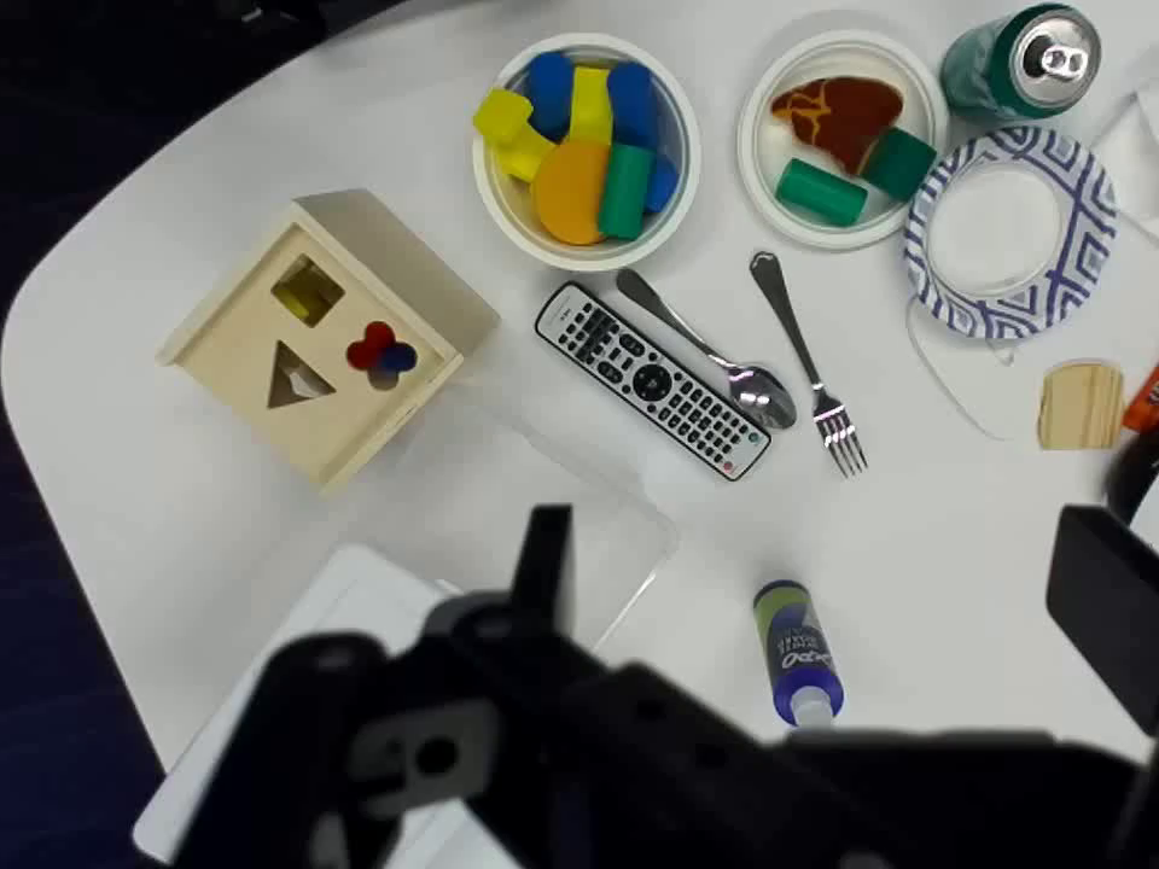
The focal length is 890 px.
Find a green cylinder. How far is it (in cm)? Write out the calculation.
Location: (822, 194)
Endpoints: (781, 175), (860, 214)
Span in the image = √((860 − 781)² + (214 − 175)²) = 88 px
Real span ≈ 6.4 cm
Depth = focal length × real span / span in the image = 890 × 6.4 / 88 = 64.7 cm
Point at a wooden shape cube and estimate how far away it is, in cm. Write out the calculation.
Location: (251, 363)
Endpoints: (246, 258), (414, 414)
Span in the image = √((414 − 246)² + (414 − 258)²) = 229 px
Real span ≈ 13.8 cm
Depth = focal length × real span / span in the image = 890 × 13.8 / 229 = 53.6 cm
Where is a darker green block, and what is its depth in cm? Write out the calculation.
Location: (898, 165)
Endpoints: (874, 148), (923, 179)
Span in the image = √((923 − 874)² + (179 − 148)²) = 58 px
Real span ≈ 4.2 cm
Depth = focal length × real span / span in the image = 890 × 4.2 / 58 = 64.4 cm
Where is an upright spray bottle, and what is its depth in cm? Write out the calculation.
Location: (795, 646)
Endpoints: (766, 660), (828, 647)
Span in the image = √((828 − 766)² + (660 − 647)²) = 63 px
Real span ≈ 4.7 cm
Depth = focal length × real span / span in the image = 890 × 4.7 / 63 = 66.4 cm
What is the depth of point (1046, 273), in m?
0.680
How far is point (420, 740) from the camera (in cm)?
11.2
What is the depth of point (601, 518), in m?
0.747
